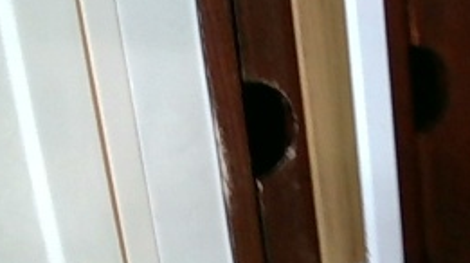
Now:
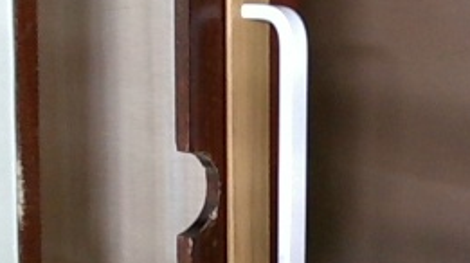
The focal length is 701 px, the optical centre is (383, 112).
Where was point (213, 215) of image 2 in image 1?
moved
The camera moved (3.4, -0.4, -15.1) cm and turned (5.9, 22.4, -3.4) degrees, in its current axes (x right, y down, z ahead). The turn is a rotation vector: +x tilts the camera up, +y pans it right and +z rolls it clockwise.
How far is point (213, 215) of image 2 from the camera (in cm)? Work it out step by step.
Same point in image 1: it moved, so can't triangulate
Estimated depth: about 33.9 cm
